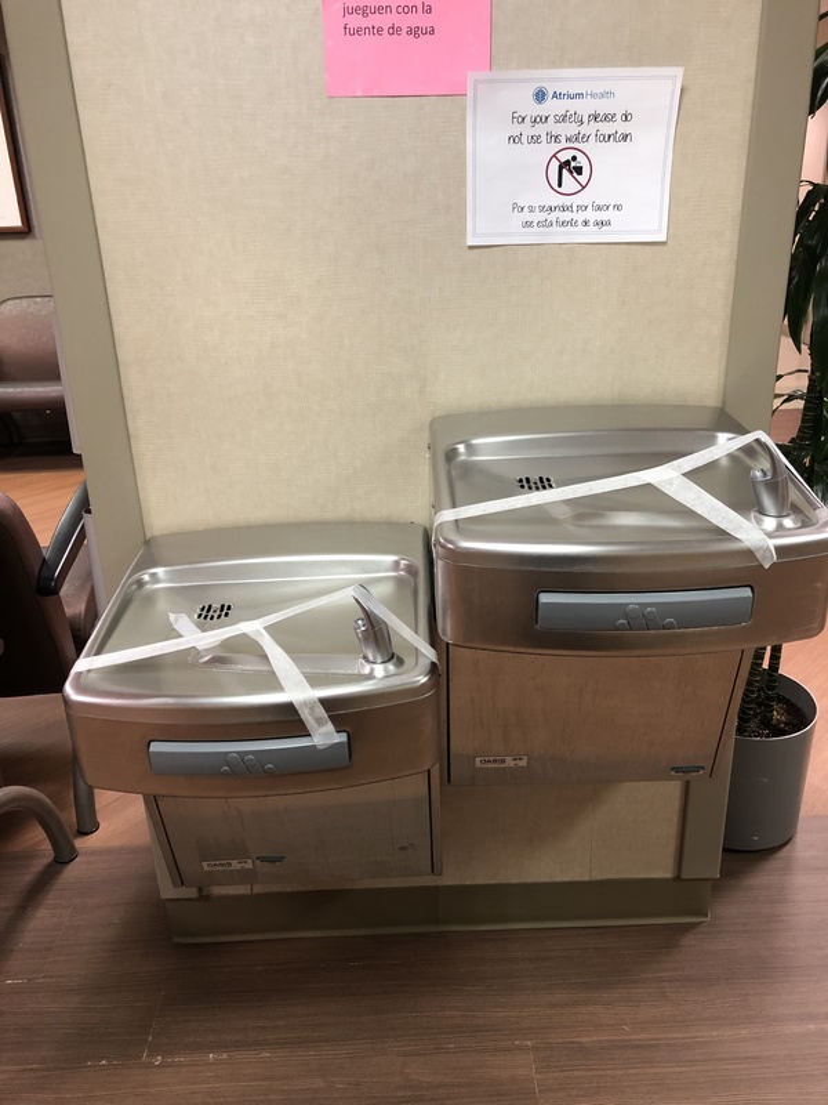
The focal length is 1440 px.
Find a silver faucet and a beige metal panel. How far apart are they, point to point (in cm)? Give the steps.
Silver faucet: pixel (371, 633), depth ≈ 174.6 cm
Beige metal panel: pixel (584, 716), depth ≈ 191.1 cm
Offset in the image plane ≈ 30.2 cm
Depth offset = 191.1 − 174.6 = 16.5 cm
Straight-line distance = √(offset in the image plane² + depth offset²) = √(30.2² + 16.5²) = 34.4 cm
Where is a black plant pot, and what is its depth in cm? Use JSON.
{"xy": [769, 781], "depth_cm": 239.3}
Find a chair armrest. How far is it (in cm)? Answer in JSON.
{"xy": [64, 544], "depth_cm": 244.6}
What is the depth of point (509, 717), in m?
1.93
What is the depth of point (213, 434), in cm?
201.9
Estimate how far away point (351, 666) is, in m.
1.76
